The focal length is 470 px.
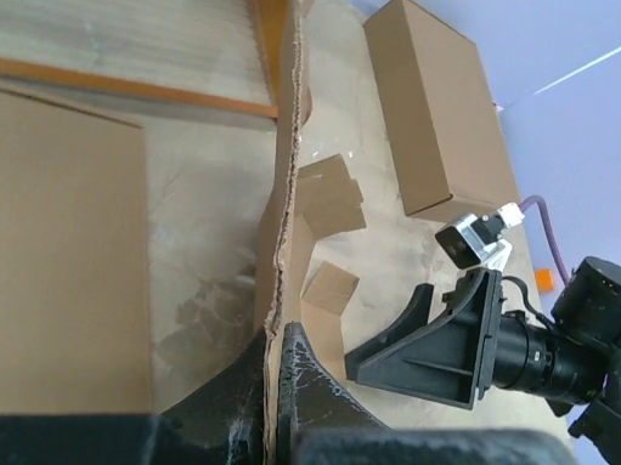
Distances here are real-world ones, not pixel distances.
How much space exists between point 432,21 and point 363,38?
89mm

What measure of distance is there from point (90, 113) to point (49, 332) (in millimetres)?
133

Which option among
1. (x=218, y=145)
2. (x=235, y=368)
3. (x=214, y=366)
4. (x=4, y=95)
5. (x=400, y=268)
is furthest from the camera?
(x=400, y=268)

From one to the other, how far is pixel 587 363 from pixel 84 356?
1.153 ft

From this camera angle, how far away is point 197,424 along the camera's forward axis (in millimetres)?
71

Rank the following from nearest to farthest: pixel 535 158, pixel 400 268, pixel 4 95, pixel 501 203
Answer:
pixel 4 95 → pixel 400 268 → pixel 501 203 → pixel 535 158

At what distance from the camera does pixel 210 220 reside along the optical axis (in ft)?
1.19

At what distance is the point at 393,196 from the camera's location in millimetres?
538

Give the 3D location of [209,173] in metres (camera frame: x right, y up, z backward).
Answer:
(-0.080, 0.047, -0.375)

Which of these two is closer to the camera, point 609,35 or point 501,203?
point 501,203

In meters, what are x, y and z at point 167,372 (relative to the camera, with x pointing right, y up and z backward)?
(-0.093, -0.091, -0.301)

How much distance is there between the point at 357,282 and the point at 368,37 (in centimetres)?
33.1

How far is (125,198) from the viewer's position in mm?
286

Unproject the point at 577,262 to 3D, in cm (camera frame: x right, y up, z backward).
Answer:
(42.5, -4.9, -74.7)

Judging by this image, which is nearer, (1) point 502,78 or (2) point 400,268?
(2) point 400,268

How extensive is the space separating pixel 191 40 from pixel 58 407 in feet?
1.00

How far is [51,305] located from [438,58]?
1.680ft

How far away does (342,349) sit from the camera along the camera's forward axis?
0.41 meters

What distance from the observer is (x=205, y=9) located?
1.404 feet

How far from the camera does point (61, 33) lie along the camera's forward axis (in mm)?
325

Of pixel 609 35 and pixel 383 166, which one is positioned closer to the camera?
pixel 383 166

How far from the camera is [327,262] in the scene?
411 mm

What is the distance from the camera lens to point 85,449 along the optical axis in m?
0.03
